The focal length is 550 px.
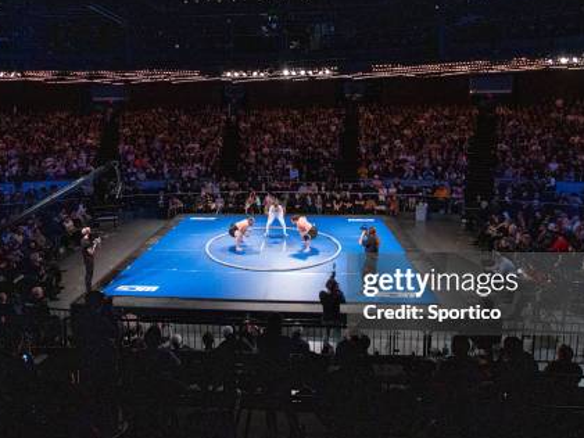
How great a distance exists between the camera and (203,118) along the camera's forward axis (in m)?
30.2

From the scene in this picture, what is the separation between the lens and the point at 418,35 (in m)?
27.0

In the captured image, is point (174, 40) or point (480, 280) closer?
point (480, 280)

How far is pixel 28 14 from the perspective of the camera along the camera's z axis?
22.9 meters

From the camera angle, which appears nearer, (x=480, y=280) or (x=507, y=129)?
(x=480, y=280)

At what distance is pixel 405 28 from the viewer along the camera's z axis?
2573 centimetres

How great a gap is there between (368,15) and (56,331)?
69.7 feet

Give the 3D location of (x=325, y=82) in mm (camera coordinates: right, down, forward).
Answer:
(1968, -8149, 32844)

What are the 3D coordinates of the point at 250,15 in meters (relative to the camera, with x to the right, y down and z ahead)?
(-2.01, -9.79, 26.36)

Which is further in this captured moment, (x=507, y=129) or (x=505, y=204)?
(x=507, y=129)

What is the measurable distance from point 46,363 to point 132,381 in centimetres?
164

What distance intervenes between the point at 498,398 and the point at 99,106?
25.0 metres

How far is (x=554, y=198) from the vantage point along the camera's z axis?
2007 centimetres

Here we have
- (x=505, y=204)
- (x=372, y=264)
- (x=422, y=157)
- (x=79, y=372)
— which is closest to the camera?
(x=79, y=372)

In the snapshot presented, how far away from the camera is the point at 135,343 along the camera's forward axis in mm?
7906

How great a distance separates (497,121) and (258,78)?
11.1 meters

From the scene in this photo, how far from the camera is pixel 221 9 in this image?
24.1 meters

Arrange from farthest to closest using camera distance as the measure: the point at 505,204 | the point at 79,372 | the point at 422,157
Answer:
the point at 422,157
the point at 505,204
the point at 79,372

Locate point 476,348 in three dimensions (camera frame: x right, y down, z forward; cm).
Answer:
(325, 229, 986)

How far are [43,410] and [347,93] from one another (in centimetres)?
2296

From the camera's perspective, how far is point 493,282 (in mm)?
11889

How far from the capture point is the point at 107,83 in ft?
83.3

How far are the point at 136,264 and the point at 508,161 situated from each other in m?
16.8
